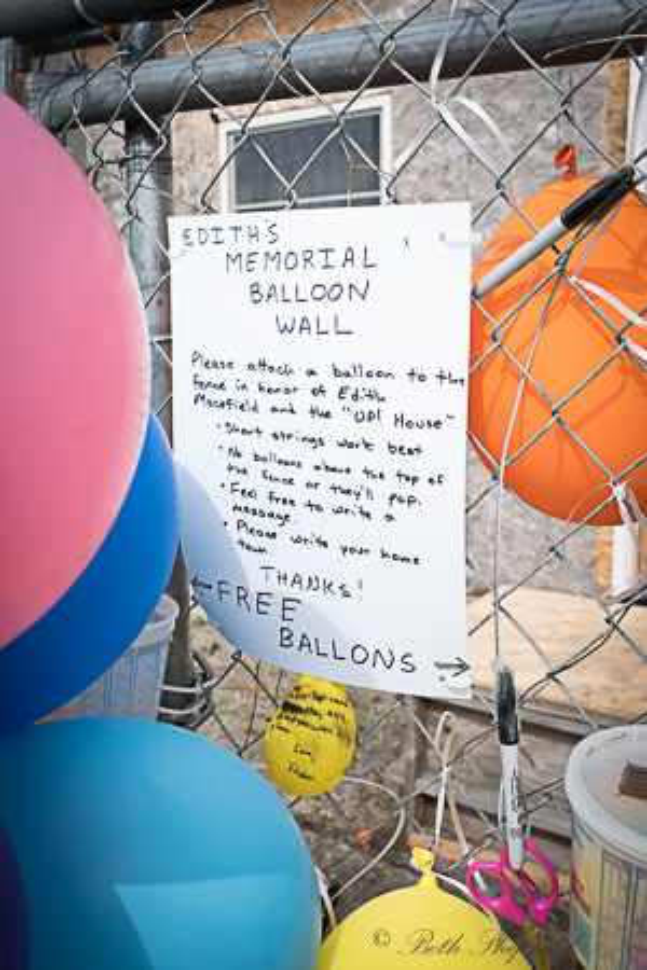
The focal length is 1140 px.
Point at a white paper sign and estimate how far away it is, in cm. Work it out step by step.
Location: (326, 436)
Opposite edges: (305, 212), (352, 682)
Span in the image = √((352 − 305)² + (682 − 212)²) = 472 px
True span ≈ 34.7 cm
Depth = focal length × true span / span in the image = 1140 × 34.7 / 472 = 83.8 cm
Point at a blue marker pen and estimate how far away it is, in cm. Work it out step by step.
Location: (510, 761)
Opposite edges: (503, 660), (516, 867)
Span in the image = √((516 − 503)² + (867 − 660)²) = 207 px
True span ≈ 13.8 cm
Depth = focal length × true span / span in the image = 1140 × 13.8 / 207 = 76.0 cm
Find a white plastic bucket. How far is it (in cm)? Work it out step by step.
Location: (130, 675)
Opposite edges: (67, 718), (177, 608)
Span in the image = √((177 − 67)² + (718 − 608)²) = 156 px
True span ≈ 12.0 cm
Depth = focal length × true span / span in the image = 1140 × 12.0 / 156 = 87.7 cm
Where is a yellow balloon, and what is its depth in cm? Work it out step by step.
Location: (311, 738)
Opposite edges: (296, 794), (324, 682)
Span in the image = √((324 − 296)² + (794 − 682)²) = 115 px
True span ≈ 8.7 cm
Depth = focal length × true span / span in the image = 1140 × 8.7 / 115 = 86.2 cm
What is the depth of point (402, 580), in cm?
82.0
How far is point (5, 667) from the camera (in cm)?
71.5
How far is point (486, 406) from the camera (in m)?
0.782
